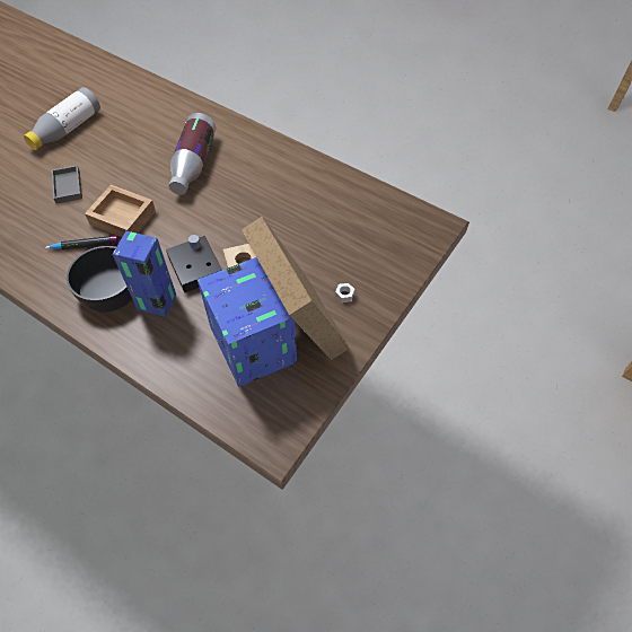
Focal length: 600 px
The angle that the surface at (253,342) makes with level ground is 90°.
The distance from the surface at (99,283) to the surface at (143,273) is 5.9 in.
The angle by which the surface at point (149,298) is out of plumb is 0°.
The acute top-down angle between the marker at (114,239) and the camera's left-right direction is 9°.
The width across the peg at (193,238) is 0.6 in.
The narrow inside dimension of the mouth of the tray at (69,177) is 1.5 in.
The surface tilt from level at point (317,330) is 90°.
